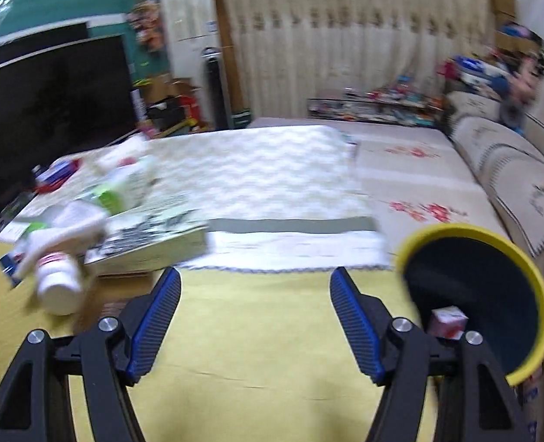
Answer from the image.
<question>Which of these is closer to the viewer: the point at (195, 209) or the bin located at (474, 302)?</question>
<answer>the point at (195, 209)</answer>
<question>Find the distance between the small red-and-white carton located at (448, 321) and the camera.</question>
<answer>31.5 cm</answer>
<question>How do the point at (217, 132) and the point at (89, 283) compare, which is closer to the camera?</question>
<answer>the point at (89, 283)</answer>
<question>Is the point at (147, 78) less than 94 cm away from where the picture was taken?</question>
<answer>no</answer>
